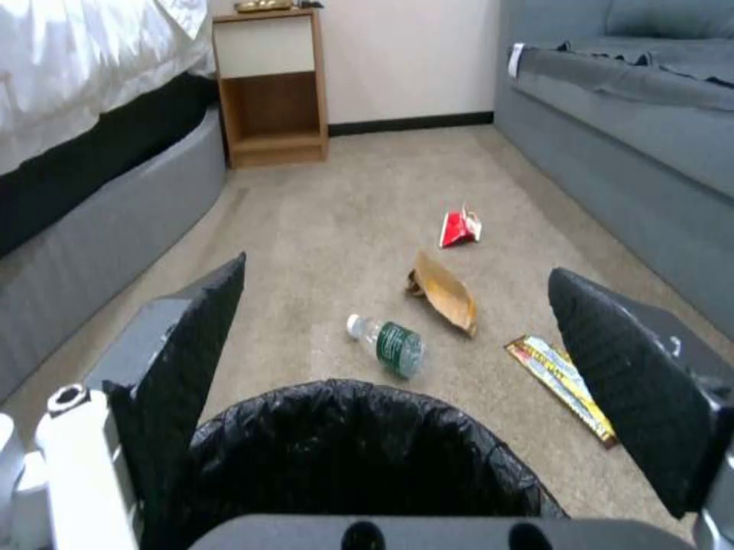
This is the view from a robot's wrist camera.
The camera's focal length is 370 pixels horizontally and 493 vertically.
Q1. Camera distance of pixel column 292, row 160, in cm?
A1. 155.7 centimeters

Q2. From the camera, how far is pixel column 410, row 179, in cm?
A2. 135.1 centimeters

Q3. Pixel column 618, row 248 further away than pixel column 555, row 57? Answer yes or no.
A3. No

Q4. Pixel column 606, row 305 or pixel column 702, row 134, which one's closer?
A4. Pixel column 606, row 305

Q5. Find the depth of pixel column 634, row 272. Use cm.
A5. 84.2 centimeters

